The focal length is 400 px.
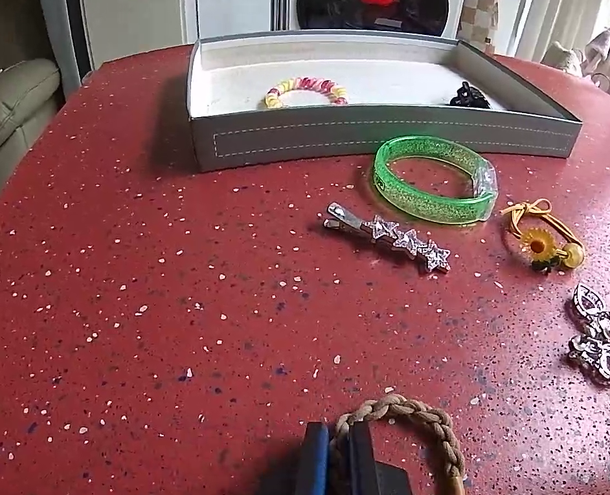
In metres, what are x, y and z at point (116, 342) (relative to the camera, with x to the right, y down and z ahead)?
(-0.080, 0.036, 0.151)

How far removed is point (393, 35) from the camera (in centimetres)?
39.4

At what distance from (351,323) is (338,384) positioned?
2.8 cm

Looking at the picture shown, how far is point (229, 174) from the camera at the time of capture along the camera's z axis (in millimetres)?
235

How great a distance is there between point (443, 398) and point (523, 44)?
1462 millimetres

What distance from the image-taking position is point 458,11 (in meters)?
1.177

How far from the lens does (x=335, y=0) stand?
111.4 centimetres

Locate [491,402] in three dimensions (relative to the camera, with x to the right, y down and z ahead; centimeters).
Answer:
(7.1, 5.7, 13.1)

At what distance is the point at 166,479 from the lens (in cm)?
11.2

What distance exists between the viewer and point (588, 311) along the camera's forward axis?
0.513 ft

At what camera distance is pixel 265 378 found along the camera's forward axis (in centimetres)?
14.0

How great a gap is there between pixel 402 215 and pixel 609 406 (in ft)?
0.462

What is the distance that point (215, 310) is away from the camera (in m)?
0.162

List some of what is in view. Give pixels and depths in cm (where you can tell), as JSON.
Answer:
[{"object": "grey rectangular tray", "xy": [293, 139], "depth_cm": 23.3}, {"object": "braided beige rope bracelet", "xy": [414, 426]}, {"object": "speckled red worktop", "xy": [140, 310], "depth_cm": 16.3}]

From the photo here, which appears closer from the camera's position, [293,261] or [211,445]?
[211,445]

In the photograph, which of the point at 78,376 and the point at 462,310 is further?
the point at 462,310

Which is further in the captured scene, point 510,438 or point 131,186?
point 131,186

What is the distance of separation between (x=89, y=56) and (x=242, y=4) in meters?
0.514
